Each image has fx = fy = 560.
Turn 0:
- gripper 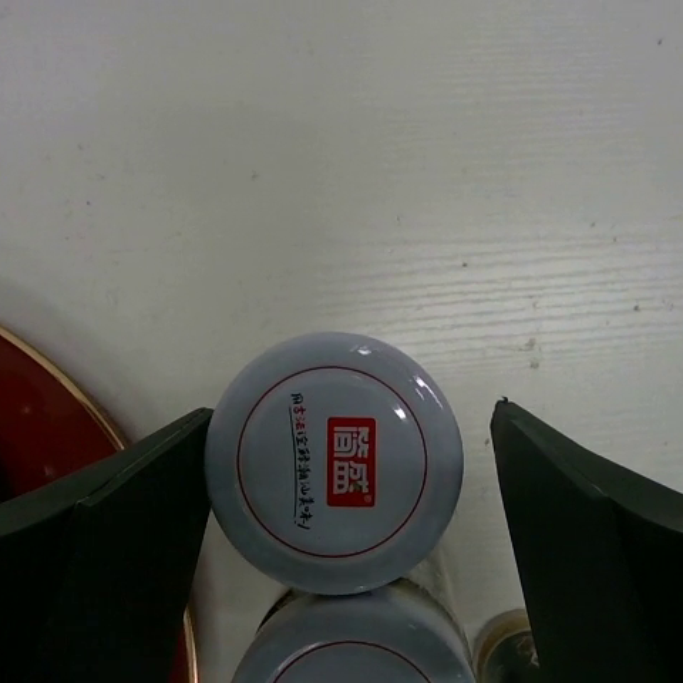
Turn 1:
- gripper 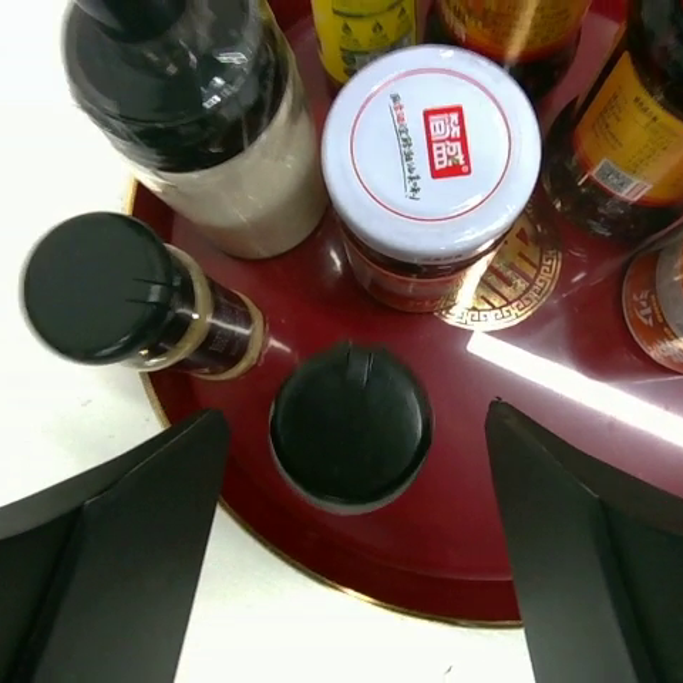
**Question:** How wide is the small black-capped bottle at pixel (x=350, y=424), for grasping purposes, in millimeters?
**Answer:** 40 millimetres

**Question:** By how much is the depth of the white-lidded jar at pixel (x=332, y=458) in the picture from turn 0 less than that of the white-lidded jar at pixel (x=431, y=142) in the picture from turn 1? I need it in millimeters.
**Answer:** 25 millimetres

